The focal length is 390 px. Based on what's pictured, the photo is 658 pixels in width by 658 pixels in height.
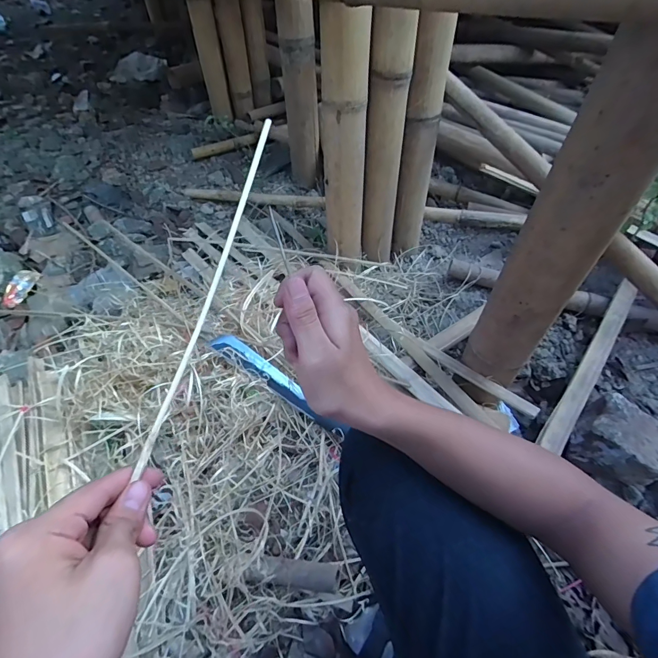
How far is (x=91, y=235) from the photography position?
1.115m

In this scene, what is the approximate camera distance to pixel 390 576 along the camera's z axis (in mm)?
333

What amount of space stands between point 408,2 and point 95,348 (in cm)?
78.0

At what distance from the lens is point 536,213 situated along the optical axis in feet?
1.570

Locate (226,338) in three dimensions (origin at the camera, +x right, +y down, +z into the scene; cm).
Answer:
(-21.0, 1.9, 78.9)

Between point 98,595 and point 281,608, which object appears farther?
point 281,608

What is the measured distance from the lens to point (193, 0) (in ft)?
4.172

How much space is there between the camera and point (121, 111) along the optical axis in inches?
61.40

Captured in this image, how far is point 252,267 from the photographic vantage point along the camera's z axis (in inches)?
39.32

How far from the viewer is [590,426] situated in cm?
65.1

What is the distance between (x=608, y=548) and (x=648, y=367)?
2.554ft

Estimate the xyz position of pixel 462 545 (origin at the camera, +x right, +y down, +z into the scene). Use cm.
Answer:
(11.2, 18.3, 32.5)

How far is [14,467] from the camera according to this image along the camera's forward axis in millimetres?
647

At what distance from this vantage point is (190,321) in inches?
32.51

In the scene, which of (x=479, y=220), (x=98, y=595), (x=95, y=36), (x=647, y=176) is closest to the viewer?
(x=98, y=595)

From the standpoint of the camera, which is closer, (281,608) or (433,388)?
(281,608)

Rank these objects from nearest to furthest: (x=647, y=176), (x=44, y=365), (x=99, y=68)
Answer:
(x=647, y=176) → (x=44, y=365) → (x=99, y=68)

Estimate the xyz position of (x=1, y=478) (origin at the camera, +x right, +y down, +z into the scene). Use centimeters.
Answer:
(-53.9, 24.6, 63.3)

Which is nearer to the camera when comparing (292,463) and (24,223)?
(292,463)

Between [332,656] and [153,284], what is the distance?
798 mm

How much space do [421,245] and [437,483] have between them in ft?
3.041

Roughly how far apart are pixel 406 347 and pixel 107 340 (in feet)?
1.997

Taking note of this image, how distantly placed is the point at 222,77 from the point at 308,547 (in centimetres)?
156.7
